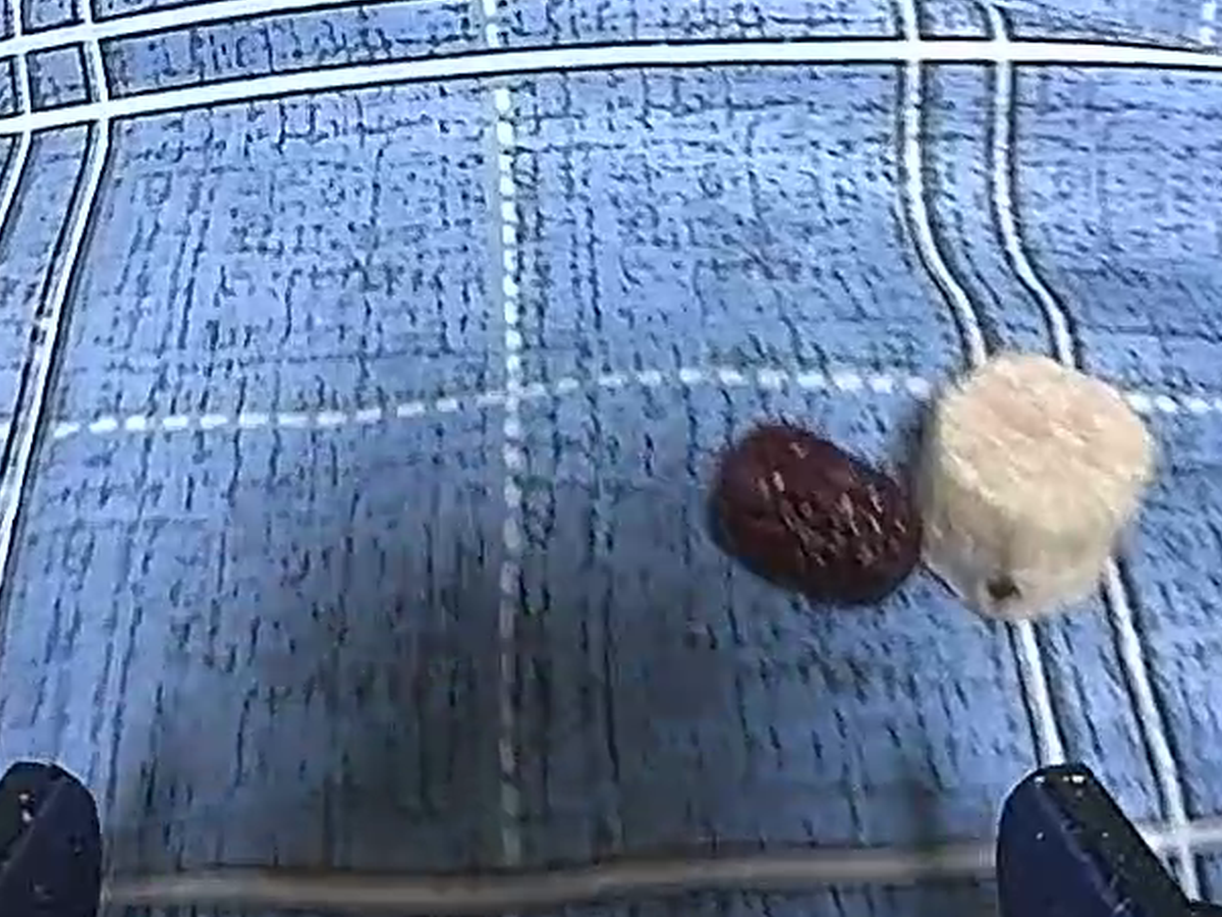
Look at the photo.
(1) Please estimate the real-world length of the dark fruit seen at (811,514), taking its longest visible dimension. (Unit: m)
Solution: 0.028
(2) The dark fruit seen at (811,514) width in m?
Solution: 0.019
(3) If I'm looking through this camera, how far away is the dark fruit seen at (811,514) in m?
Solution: 0.150
